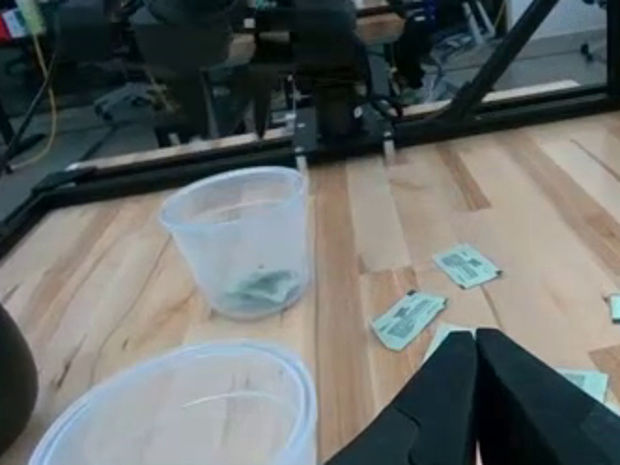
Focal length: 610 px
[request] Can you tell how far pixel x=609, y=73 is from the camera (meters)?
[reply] 0.719
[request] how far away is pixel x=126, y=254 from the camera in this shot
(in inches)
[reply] 24.5
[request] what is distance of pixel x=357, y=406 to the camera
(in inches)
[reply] 13.7
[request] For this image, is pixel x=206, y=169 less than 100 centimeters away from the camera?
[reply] Yep
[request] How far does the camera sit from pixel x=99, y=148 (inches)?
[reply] 146.6
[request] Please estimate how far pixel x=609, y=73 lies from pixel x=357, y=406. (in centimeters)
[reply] 59.3
